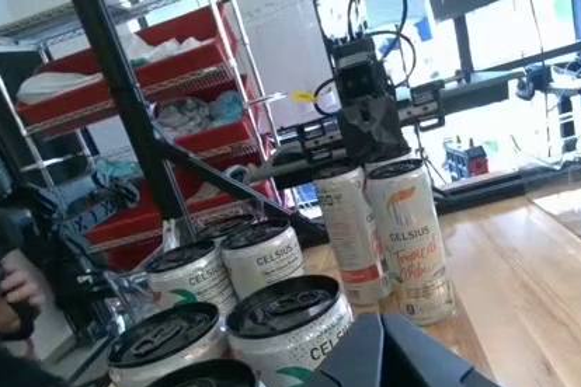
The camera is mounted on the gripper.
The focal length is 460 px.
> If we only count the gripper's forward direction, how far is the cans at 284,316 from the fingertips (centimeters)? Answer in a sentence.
Measured along the approach axis, the fingertips are short of the cans at 284,316 by 8.0 cm.
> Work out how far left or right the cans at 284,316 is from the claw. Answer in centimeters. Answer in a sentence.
To line the gripper up with the cans at 284,316, it needs to move 3.5 cm left.
